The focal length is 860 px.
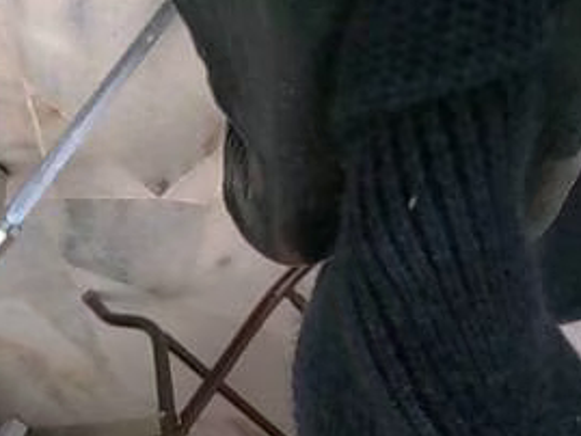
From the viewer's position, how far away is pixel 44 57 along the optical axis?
1.150 meters

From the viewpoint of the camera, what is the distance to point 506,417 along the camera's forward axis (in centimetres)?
5.7

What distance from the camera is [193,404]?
1.084 m

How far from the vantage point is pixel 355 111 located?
0.063 metres

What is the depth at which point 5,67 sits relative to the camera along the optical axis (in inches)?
46.37

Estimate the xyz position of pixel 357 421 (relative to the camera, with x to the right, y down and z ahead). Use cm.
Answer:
(0.5, 1.4, 6.0)

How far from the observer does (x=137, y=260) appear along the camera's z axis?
1.348 meters

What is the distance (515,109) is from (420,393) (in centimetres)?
2.0

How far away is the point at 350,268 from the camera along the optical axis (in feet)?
0.199

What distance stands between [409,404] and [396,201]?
14 mm

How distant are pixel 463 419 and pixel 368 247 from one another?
0.013 metres

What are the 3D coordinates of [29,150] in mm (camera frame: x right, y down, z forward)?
(-361, -92, 1261)

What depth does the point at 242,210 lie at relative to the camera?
0.098 meters

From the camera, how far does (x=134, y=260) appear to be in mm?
1349

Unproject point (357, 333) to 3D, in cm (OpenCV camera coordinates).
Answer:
(0.5, 0.8, 6.0)
